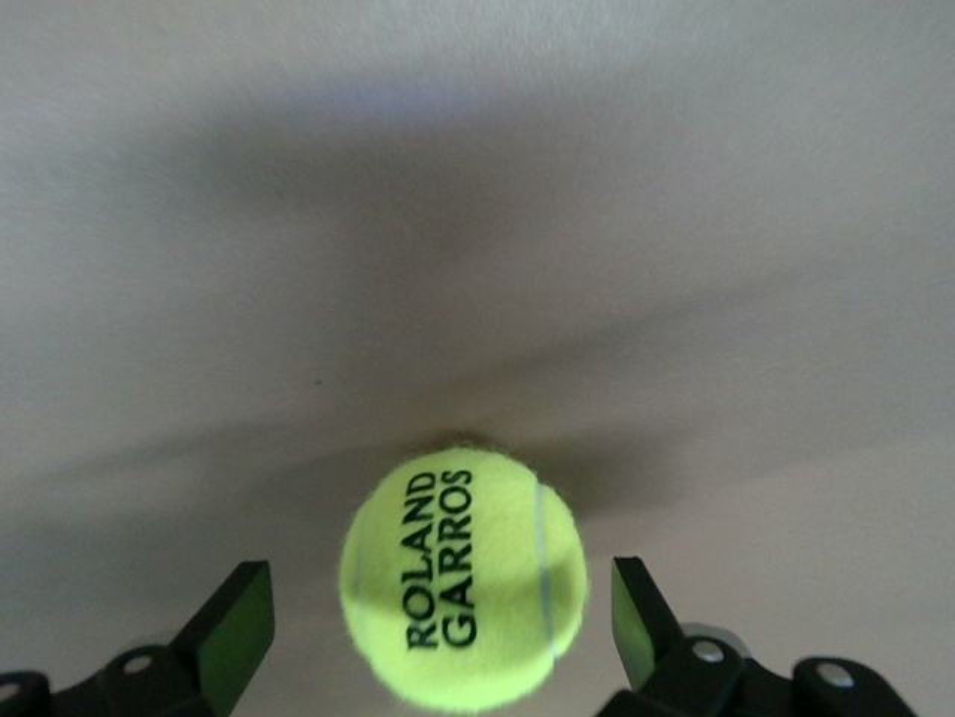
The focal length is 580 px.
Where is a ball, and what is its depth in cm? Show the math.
Pixel: (463, 574)
Edge pixels: (377, 675), (548, 487)
Size in pixels = √((548 - 377)² + (675 - 487)²) = 254 px
True size ≈ 6.4 cm
Distance from the camera = focal length × true size / size in pixels = 580 × 6.4 / 254 = 14.6 cm
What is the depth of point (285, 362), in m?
0.17
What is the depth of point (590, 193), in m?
0.15
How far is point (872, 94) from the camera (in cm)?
14.0
